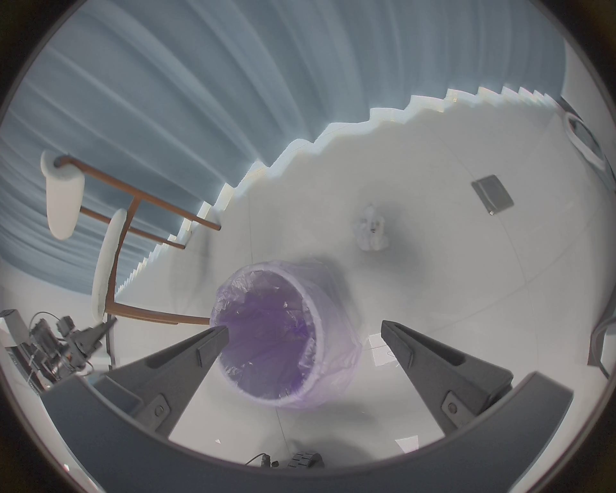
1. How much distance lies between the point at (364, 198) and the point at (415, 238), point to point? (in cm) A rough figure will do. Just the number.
20
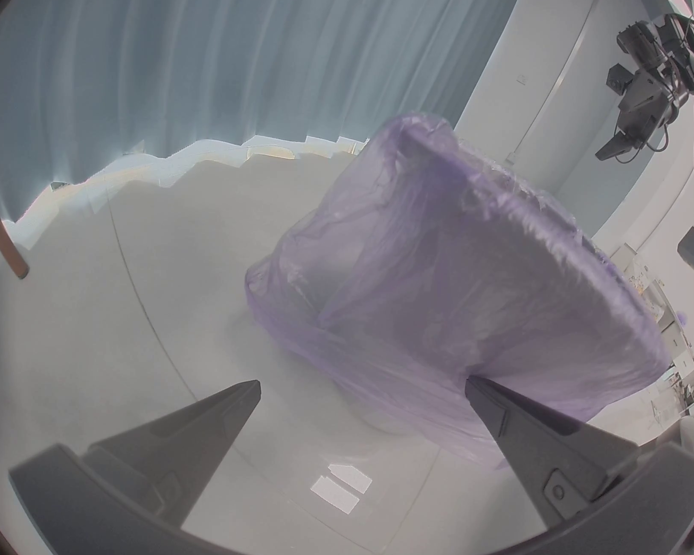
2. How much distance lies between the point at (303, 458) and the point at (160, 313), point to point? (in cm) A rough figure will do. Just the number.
23
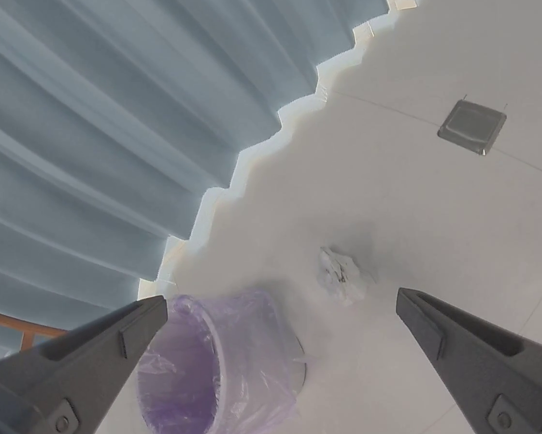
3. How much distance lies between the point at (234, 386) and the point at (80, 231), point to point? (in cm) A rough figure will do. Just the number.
63
